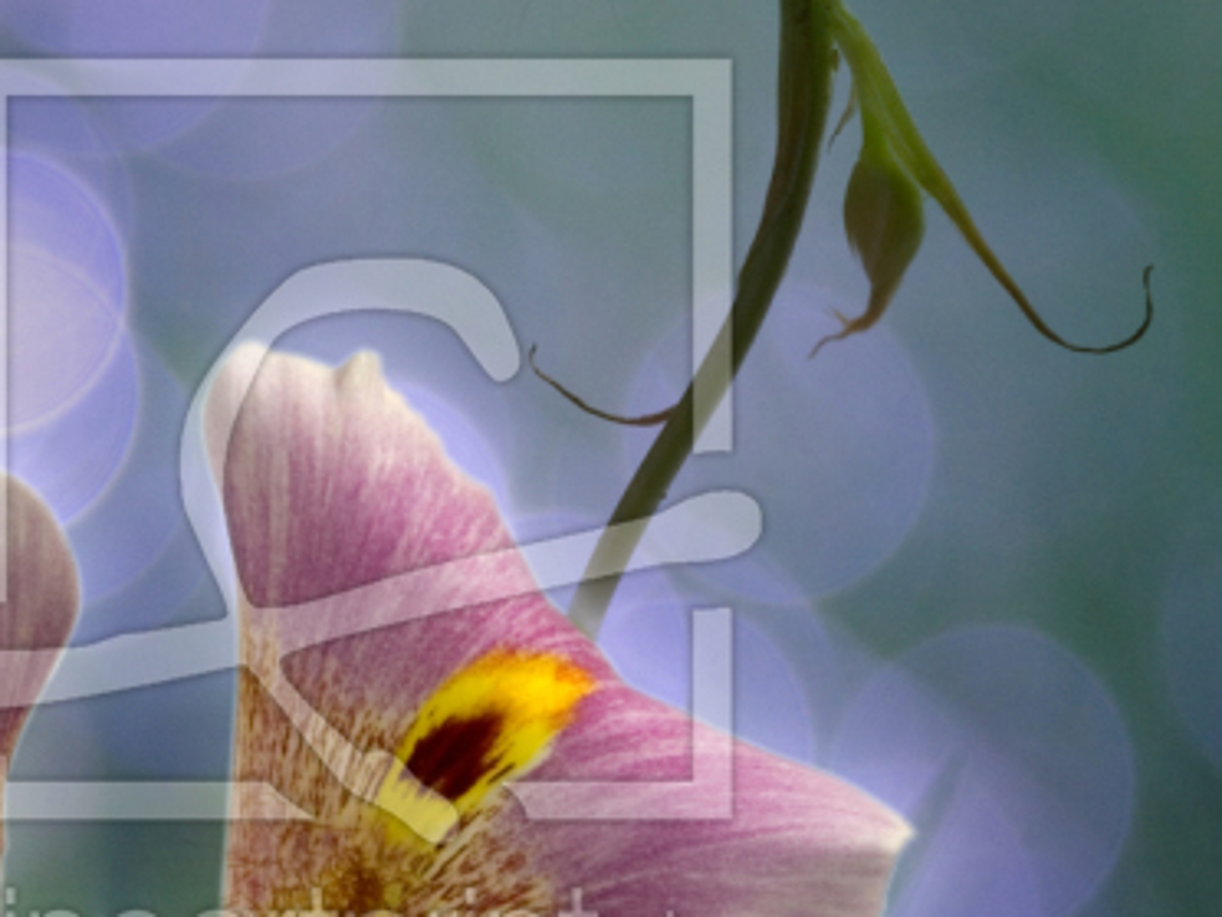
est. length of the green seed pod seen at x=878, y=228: 1 centimeter
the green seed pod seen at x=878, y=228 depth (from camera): 15 centimeters
